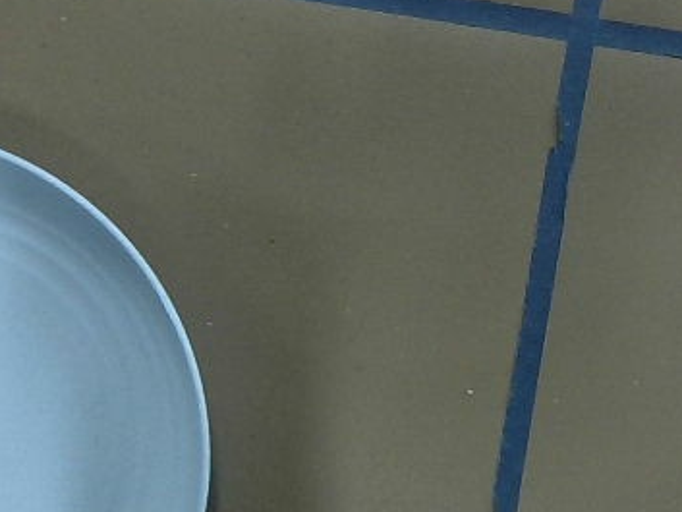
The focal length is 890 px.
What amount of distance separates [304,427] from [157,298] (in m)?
0.075

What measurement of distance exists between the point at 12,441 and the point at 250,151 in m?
0.142

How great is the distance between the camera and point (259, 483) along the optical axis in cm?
34.7

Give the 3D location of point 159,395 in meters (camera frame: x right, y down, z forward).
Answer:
(-0.067, 0.051, 0.337)

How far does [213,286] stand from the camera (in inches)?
13.58

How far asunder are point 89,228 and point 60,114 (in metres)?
0.049

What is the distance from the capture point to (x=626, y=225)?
0.331 meters

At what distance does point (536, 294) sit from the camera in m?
0.335

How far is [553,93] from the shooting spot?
33.1 centimetres

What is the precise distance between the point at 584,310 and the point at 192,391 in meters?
0.148

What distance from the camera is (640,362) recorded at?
0.333m

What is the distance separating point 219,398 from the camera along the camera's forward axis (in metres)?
0.347

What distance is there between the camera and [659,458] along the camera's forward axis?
0.334m

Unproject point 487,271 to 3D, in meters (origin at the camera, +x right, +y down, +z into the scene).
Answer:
(0.056, 0.006, 0.336)

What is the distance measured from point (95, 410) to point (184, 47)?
141 millimetres

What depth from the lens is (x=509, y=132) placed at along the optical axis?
333 millimetres

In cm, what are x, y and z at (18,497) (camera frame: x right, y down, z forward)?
(-12.2, 9.2, 35.0)
